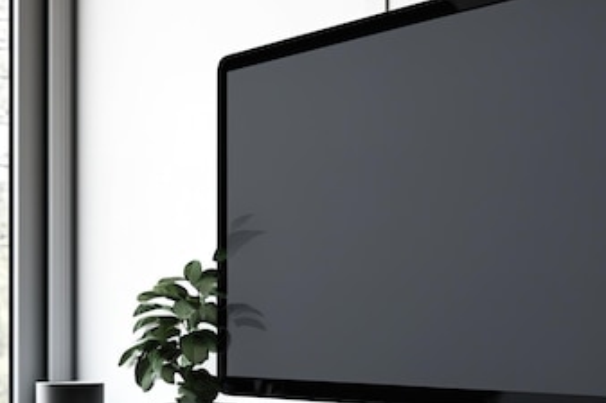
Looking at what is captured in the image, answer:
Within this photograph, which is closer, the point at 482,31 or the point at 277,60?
the point at 482,31

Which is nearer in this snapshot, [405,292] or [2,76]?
[405,292]

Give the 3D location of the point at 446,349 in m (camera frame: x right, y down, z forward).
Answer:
(0.17, 0.18, 1.76)

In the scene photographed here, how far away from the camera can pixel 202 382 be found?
7.15 feet

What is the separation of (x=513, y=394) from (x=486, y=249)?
0.17m

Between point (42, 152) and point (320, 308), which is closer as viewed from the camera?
point (320, 308)

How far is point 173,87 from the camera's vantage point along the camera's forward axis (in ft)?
8.75

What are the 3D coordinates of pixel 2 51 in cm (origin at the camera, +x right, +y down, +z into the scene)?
(-60, -30, 290)

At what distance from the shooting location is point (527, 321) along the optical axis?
1642mm

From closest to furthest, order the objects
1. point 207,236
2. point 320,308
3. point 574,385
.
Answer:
1. point 574,385
2. point 320,308
3. point 207,236

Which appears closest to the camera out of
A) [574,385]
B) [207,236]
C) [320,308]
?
[574,385]

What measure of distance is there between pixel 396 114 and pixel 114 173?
108cm

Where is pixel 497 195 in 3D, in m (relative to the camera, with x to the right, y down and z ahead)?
(0.23, -0.01, 1.69)

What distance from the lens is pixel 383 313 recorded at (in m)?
1.86

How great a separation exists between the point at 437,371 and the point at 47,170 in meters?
1.35

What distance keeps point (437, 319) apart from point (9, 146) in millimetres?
1364

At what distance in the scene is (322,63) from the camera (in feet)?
6.52

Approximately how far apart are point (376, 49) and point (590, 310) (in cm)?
50

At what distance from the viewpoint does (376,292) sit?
1.88m

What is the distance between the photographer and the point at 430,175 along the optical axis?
5.88ft

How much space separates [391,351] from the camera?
1.85 meters

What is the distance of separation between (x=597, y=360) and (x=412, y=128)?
0.41 m

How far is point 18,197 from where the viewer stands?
113 inches
